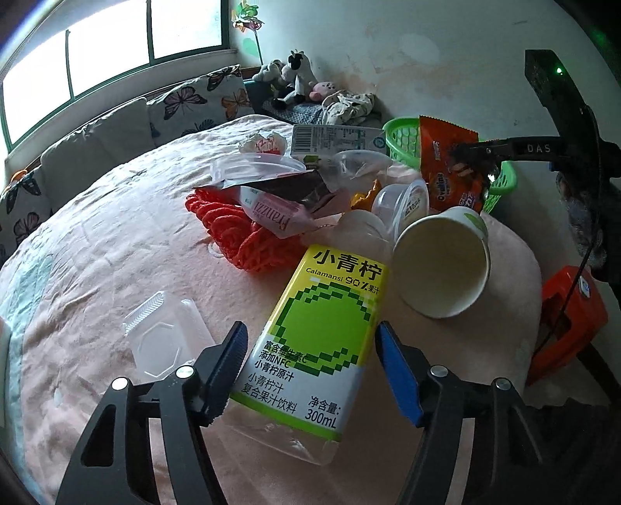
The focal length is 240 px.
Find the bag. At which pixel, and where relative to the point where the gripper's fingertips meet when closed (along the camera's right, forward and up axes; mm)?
(446, 171), offset (144, 79, 132)

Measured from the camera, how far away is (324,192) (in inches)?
6.27

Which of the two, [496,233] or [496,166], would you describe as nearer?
[496,166]

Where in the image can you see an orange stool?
[569,312]

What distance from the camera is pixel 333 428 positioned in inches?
3.11

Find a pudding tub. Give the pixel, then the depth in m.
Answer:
(407,198), 0.166 m

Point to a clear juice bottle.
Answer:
[321,342]

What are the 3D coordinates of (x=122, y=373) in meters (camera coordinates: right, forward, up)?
(-0.137, 0.121, -0.080)

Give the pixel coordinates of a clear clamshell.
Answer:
(163, 334)

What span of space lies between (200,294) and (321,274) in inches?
4.00

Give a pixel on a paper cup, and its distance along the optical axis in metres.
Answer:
(442,268), 0.154 metres

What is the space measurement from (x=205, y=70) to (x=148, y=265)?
2.025m

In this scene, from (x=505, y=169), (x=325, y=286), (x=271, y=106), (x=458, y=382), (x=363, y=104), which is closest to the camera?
(x=458, y=382)

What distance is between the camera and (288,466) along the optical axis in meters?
0.096

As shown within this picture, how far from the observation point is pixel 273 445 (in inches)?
4.09

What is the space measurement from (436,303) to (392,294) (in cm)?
3.6

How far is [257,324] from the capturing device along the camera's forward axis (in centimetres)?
15.7

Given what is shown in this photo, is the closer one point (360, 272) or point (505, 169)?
point (360, 272)

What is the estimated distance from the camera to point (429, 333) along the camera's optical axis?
15.2cm

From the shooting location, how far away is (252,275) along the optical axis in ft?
0.606

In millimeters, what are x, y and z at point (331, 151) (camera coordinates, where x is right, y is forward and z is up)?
(24, 243, 125)

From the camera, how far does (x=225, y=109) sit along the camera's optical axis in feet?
3.158

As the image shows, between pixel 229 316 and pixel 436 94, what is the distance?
1165 mm
